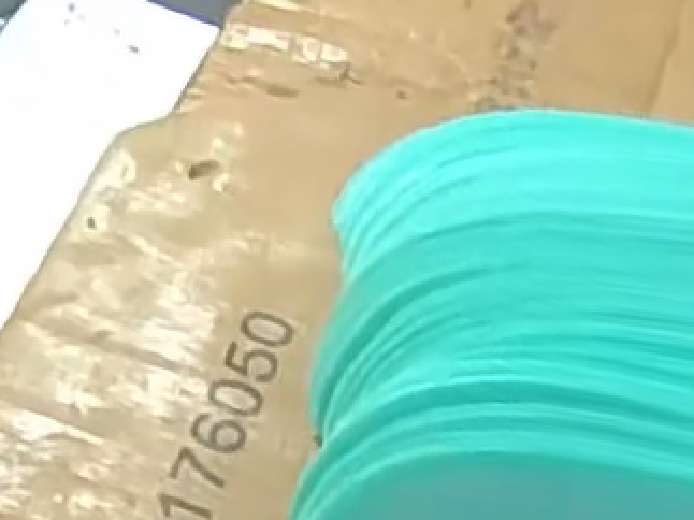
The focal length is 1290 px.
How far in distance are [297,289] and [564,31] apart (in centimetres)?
13.6

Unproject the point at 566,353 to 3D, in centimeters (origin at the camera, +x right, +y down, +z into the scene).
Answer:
(5.2, 2.2, 31.0)

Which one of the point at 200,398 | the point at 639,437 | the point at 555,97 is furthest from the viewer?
the point at 555,97

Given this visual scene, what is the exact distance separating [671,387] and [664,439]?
0.013 meters

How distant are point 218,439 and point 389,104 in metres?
0.128

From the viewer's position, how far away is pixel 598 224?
1.084 ft

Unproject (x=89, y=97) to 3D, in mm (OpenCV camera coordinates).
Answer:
(-85, -53, 421)

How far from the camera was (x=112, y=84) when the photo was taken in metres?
0.426

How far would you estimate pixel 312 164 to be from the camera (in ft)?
1.267

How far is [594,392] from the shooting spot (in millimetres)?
305

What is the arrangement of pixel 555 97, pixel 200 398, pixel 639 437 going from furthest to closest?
1. pixel 555 97
2. pixel 200 398
3. pixel 639 437

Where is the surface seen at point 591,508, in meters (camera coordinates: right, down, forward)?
(0.055, 0.056, 0.299)

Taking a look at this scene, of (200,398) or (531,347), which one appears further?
(200,398)

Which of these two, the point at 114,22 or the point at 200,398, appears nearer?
the point at 200,398

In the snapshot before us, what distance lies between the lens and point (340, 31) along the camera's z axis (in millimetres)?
425

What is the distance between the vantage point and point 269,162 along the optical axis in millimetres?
386

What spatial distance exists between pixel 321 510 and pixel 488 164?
0.354 feet

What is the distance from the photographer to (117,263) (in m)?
0.367

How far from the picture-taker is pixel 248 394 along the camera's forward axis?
0.343m

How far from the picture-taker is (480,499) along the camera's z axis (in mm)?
301

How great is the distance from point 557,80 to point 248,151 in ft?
0.341

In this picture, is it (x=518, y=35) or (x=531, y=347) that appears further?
(x=518, y=35)

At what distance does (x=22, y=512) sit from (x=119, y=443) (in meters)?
0.029
